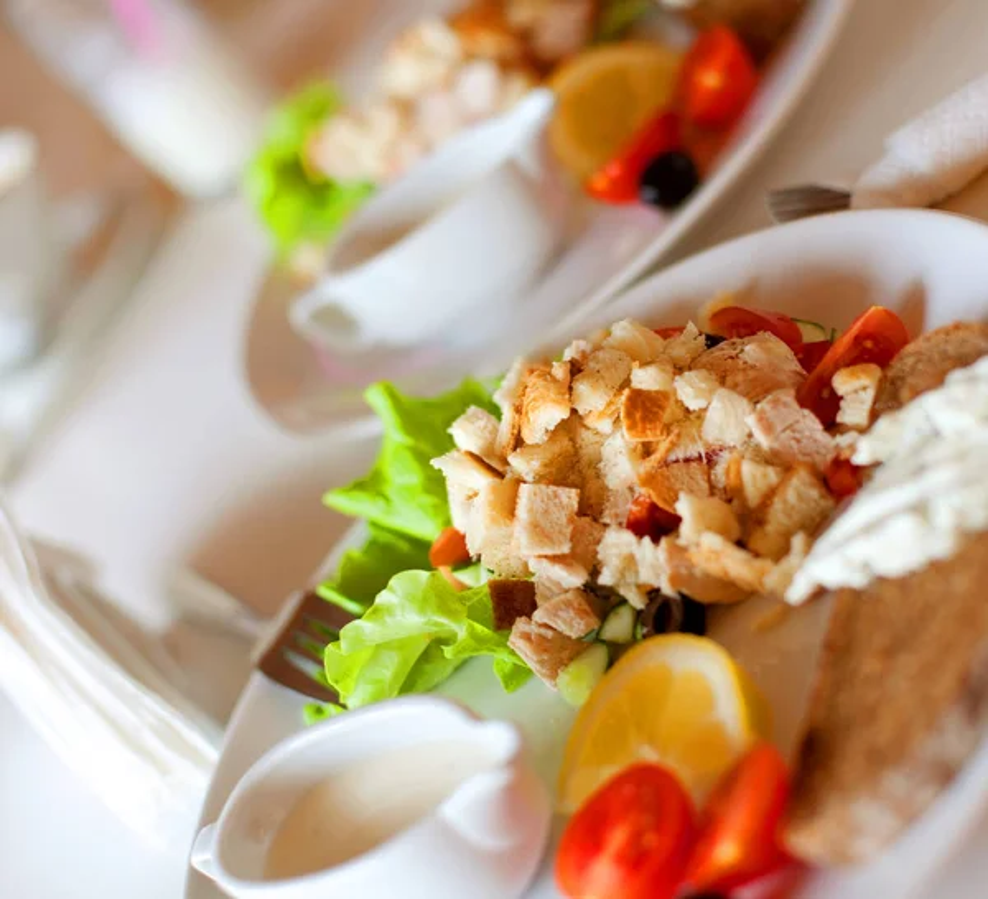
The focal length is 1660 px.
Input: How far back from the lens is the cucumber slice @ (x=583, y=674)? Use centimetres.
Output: 42.6 centimetres
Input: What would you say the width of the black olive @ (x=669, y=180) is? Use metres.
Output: 0.017 metres
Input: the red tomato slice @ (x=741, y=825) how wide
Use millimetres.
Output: 20 millimetres
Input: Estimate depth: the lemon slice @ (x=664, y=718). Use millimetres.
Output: 392 millimetres
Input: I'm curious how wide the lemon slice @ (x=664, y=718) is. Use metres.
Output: 0.048 metres
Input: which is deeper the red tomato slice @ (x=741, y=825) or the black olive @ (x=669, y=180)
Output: the black olive
